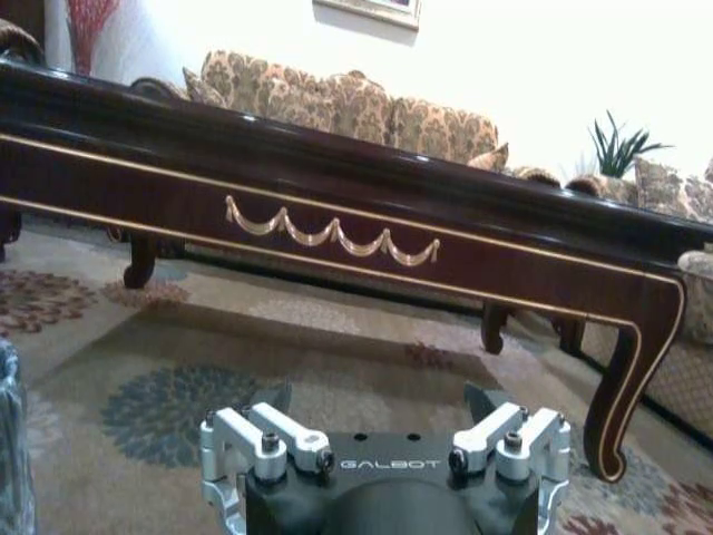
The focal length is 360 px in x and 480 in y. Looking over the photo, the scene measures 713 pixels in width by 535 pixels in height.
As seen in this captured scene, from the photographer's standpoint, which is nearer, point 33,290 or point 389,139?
point 33,290

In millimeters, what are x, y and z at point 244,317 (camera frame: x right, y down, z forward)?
(-444, 126, 1360)

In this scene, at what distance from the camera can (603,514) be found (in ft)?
2.548

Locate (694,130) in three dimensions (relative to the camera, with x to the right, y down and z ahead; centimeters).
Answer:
(259.8, -82.8, 282.9)

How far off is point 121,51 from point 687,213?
329.0 cm

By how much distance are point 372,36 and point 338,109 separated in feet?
1.884

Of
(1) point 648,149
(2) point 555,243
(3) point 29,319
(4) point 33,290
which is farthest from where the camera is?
(1) point 648,149

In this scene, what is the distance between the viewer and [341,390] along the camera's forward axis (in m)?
1.032

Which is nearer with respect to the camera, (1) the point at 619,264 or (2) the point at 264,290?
(1) the point at 619,264

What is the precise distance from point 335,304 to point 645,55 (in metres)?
2.825

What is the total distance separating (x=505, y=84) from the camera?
2.709 m

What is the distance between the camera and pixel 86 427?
71.0 cm

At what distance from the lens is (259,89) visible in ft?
7.487

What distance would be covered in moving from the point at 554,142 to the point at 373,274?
260.2 centimetres

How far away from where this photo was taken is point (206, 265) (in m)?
1.838

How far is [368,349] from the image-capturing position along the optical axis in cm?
132.9

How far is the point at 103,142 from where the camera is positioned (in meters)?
0.700

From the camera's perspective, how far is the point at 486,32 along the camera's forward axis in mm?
2650

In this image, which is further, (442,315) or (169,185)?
(442,315)

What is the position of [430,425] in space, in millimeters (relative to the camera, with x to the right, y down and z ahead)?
(181, 304, 957)

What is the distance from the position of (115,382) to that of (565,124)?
307.4 centimetres

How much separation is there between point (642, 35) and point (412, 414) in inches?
120.97

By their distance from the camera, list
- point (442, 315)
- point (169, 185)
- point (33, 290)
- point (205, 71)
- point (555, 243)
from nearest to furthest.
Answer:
1. point (169, 185)
2. point (555, 243)
3. point (33, 290)
4. point (442, 315)
5. point (205, 71)
